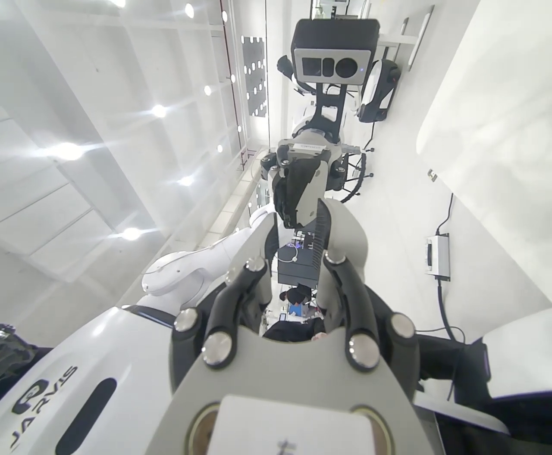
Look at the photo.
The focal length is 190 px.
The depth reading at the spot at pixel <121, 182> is 3.8m.
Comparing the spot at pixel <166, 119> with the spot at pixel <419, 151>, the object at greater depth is the spot at pixel <166, 119>.
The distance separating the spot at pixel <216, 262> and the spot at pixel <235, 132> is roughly 6.8m.
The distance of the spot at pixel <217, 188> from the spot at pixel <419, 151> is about 6.2m.
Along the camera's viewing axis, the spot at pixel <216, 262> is 0.5m out.
